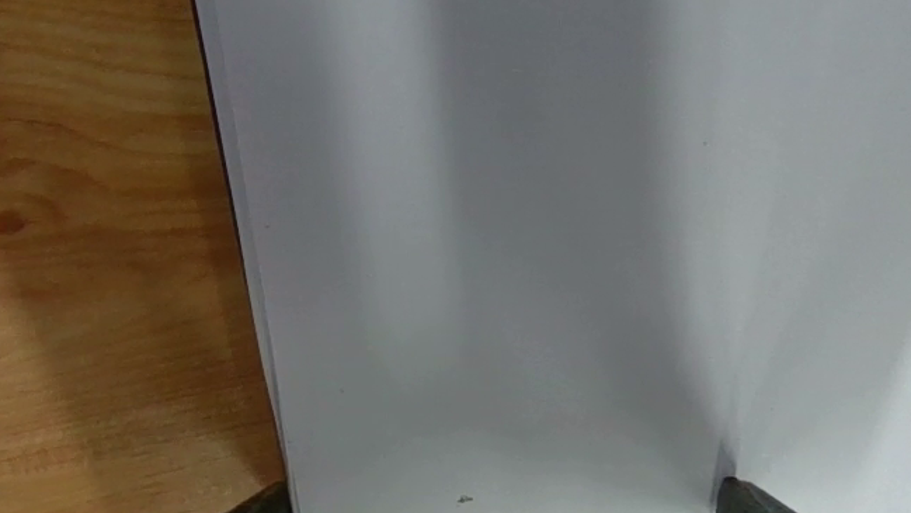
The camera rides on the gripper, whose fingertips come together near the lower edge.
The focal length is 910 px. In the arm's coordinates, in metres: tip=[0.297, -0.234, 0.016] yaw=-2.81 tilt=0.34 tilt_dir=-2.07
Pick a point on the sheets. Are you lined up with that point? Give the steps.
Sheets: pixel (552, 190)
Spot straight below the gripper: (500, 480)
Error right in the picture ≈ 0.007 m
Error up in the picture ≈ 0.051 m
Picture right, in the arm's axes = (cos(yaw), sin(yaw)) = (cos(-2.81), sin(-2.81)) = (-0.946, -0.326)
Picture up, in the arm's axes = (-sin(yaw), cos(yaw)) = (0.326, -0.946)
Move = error right × picture right + error up × picture up = 0.007 × (-0.946, -0.326) + 0.051 × (0.326, -0.946) = (0.010, -0.051) m
New position = tip + move = (0.297, -0.234) + (0.010, -0.051) = (0.307, -0.285) m
Distance to move = √(0.010² + (-0.051)²) = 0.052 m
Lined up (within 0.02 m)? 0.052 ≥ 0.02, so no
